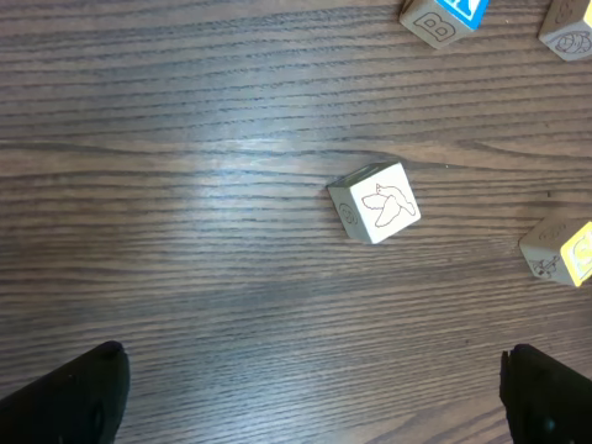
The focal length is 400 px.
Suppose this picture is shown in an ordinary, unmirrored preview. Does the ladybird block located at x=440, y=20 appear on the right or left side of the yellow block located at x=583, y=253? left
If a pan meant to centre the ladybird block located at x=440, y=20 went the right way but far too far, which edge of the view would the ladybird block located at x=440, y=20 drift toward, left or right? left
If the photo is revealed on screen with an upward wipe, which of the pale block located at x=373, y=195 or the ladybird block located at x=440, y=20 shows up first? the pale block
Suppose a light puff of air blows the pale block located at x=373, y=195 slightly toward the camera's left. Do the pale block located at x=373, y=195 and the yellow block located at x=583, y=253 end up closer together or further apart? further apart
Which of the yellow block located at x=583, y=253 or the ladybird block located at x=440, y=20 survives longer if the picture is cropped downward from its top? the yellow block
